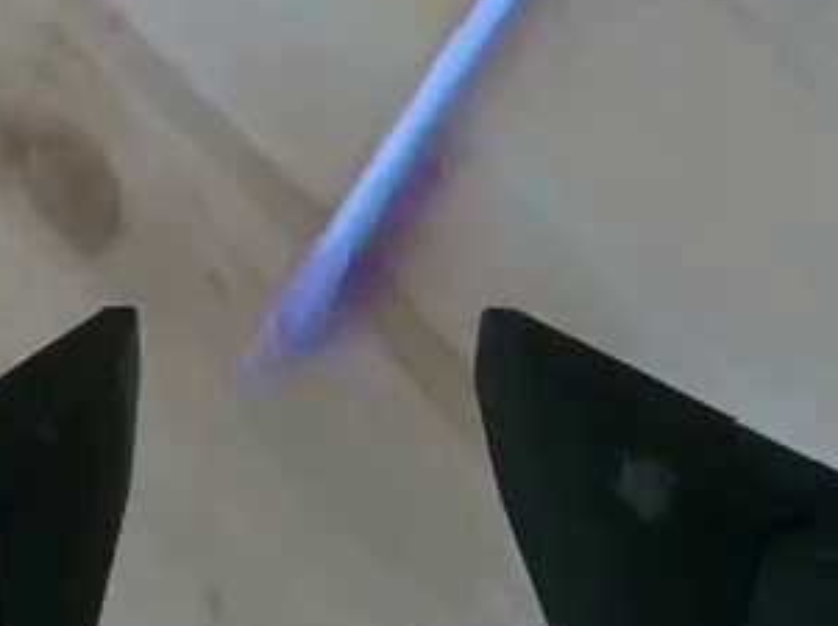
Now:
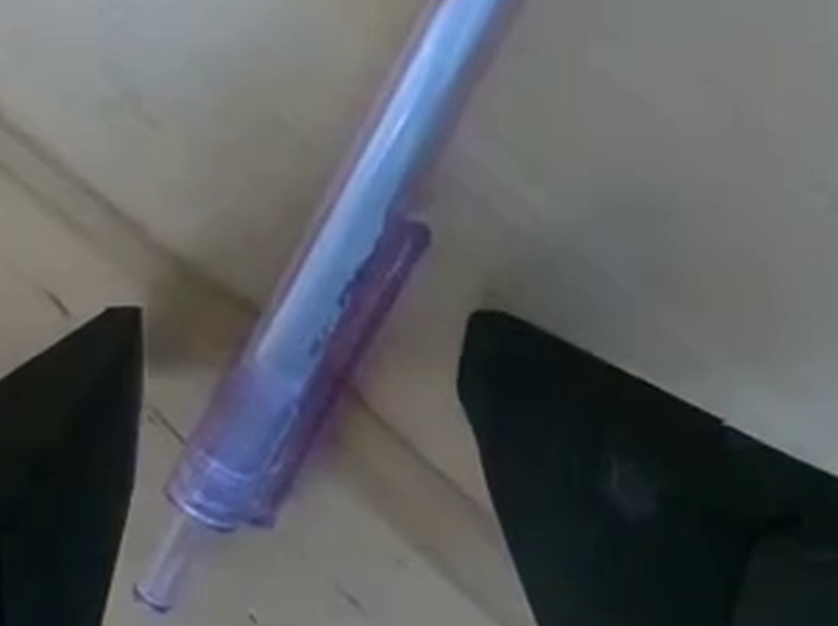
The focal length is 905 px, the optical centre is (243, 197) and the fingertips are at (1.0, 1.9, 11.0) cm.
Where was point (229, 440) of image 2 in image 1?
[300, 295]
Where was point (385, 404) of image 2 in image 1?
[405, 284]
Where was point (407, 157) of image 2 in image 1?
[432, 127]
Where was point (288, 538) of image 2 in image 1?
[332, 364]
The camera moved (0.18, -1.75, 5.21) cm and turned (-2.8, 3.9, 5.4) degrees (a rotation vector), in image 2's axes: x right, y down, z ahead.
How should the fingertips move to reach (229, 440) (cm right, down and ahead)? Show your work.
In image 1: (300, 295)
Lens distortion: small
With the camera's turn undone = (300, 295) rotated by (2.8, -3.9, -5.4) degrees = (245, 247)
Parallax in y = 247 - 440 = -193 px
Pixels from centre = 247 - 197 = 50 px
Depth = (focal length * move down - pixels from centre * move ahead) / parallax = (905 * (-1.75) - 50 * 5.21) / (-193) = (-1583.75 - 260.5) / (-193) = -1844.25 / (-193) = 9.6 cm
Right of the camera = (x - centre x) * depth / focal length = (229 - 243) * 9.6 / 905 = -0.1 cm
Down from the camera = (y - centre y) * depth / focal length = (440 - 197) * 9.6 / 905 = 2.6 cm
Offset = (right, down, depth) - fingertips = (-0.1, 2.6, 9.6) - (1.0, 1.9, 11.0) = (-1.1, 0.7, -1.4) cm
Between the fingers? yes
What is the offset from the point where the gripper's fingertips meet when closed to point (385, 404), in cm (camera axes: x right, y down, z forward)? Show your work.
In image 1: (405, 284)
Lens distortion: small
With the camera's turn undone = (405, 284) rotated by (2.8, -3.9, -5.4) degrees = (347, 226)
Parallax in y = 226 - 404 = -178 px
Pixels from centre = 226 - 197 = 29 px
Depth = (focal length * move down - pixels from centre * move ahead) / parallax = (905 * (-1.75) - 29 * 5.21) / (-178) = (-1583.75 - 151.09) / (-178) = -1734.84 / (-178) = 9.7 cm
Right of the camera = (x - centre x) * depth / focal length = (385 - 243) * 9.7 / 905 = 1.5 cm
Down from the camera = (y - centre y) * depth / focal length = (404 - 197) * 9.7 / 905 = 2.2 cm
Offset = (right, down, depth) - fingertips = (1.5, 2.2, 9.7) - (1.0, 1.9, 11.0) = (0.5, 0.3, -1.3) cm
Between the fingers? yes
